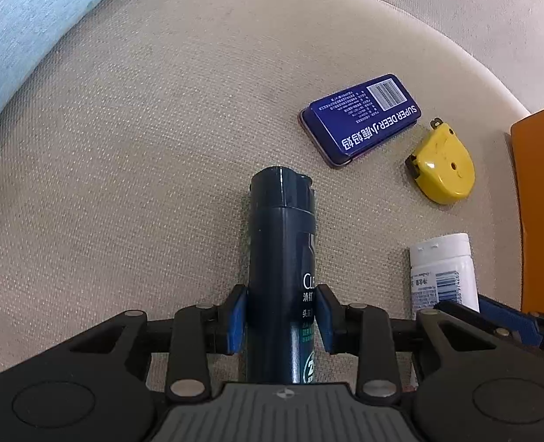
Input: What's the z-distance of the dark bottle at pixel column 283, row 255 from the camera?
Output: 13.6 cm
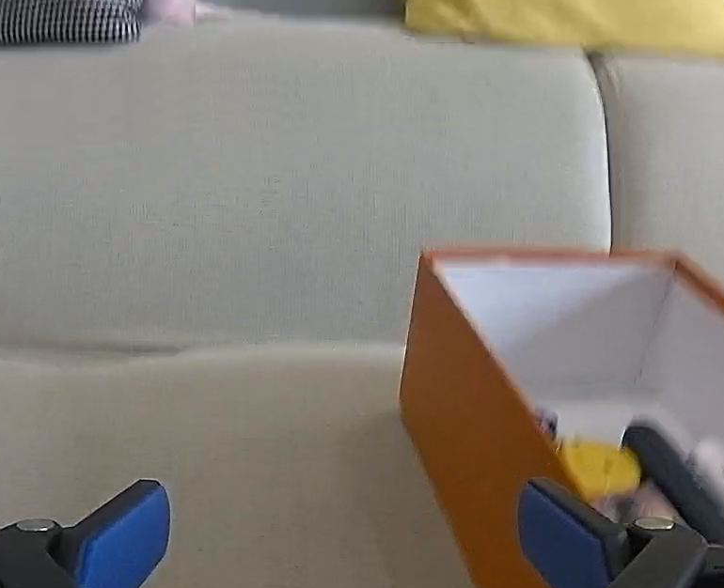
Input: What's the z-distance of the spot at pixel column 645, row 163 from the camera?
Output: 64.8 cm
